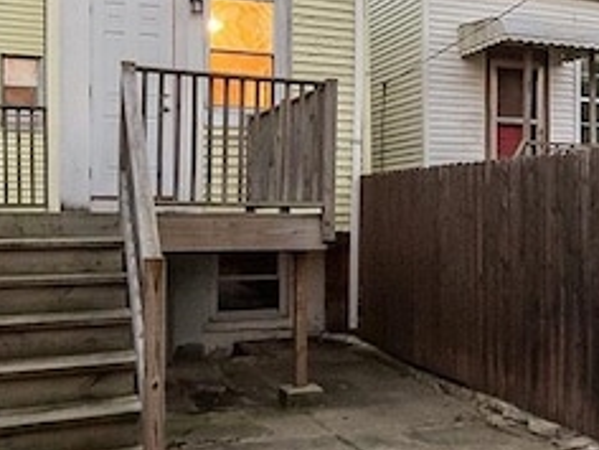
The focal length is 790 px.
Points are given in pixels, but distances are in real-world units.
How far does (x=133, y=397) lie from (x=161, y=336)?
0.47 meters

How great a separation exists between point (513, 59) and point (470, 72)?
0.69 metres

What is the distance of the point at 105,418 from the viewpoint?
4.39 m

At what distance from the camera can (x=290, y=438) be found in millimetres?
5485

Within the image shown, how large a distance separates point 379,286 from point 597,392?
3.85 m

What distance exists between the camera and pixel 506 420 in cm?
575

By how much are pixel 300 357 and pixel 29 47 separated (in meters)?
5.62

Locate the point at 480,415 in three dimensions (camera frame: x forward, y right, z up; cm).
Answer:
(595, 142, -147)

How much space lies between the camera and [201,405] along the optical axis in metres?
6.55

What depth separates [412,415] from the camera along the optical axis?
19.7ft

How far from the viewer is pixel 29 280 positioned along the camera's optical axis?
517cm

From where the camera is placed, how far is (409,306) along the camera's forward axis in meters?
7.87

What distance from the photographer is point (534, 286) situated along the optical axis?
5.75m

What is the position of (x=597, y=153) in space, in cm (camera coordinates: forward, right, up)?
(505, 200, 48)

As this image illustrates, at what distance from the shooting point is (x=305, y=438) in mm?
5473

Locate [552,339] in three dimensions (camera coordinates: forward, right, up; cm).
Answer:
(554, 185, -83)

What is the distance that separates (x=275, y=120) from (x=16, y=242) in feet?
7.46
